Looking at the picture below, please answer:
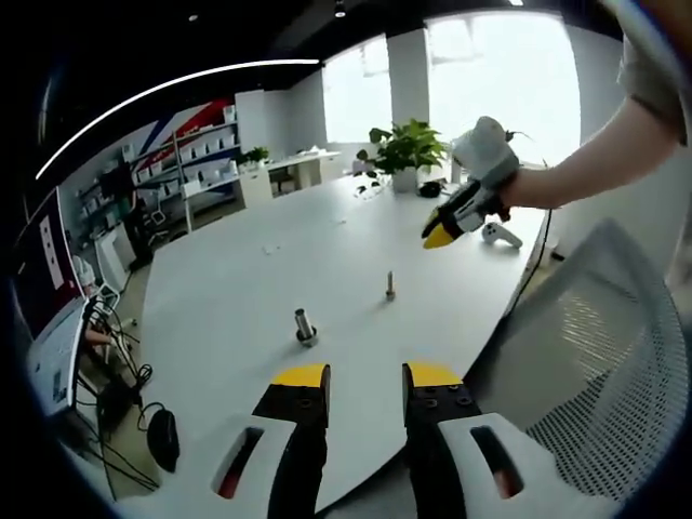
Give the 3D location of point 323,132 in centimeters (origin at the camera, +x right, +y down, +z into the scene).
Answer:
(-84.2, -282.1, 430.9)

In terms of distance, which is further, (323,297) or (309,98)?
(309,98)

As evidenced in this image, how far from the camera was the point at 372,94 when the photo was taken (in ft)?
9.994

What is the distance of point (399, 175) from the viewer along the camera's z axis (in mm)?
1064

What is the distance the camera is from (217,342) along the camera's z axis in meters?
0.359

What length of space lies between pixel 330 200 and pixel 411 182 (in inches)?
15.91

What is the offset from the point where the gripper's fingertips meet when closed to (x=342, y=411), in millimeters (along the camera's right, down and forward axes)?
(-25, 144, 133)

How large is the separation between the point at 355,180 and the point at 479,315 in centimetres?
117.7

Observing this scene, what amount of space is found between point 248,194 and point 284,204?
220.7cm

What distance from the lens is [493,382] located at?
265 millimetres

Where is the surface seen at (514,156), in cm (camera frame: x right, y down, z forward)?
(18.4, -13.1, 21.2)

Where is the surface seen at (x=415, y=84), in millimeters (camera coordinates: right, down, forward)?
(674, -2288, 2222)

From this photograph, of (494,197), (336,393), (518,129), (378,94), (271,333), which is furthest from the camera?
(378,94)

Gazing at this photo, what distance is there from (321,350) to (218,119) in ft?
20.533

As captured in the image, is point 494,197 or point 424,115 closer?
point 494,197

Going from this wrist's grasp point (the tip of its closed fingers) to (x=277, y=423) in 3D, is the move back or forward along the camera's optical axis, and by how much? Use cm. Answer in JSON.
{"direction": "back", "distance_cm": 6.5}

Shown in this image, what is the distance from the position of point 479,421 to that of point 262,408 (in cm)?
7.7

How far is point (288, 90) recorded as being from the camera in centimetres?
465.9

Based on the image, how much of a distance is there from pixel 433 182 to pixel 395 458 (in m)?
1.051

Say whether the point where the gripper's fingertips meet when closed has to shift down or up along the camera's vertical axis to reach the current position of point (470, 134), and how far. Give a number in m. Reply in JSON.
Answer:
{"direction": "up", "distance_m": 0.202}

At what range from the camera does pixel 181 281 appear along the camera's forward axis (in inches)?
21.41

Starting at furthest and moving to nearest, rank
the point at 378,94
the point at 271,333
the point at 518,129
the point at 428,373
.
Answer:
the point at 378,94, the point at 518,129, the point at 271,333, the point at 428,373

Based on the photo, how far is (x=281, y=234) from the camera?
0.742 m

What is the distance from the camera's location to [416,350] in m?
0.333

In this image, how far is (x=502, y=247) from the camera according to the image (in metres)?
0.577

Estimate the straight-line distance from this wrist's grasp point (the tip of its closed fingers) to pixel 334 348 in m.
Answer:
0.244

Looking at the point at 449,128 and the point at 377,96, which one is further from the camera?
the point at 377,96
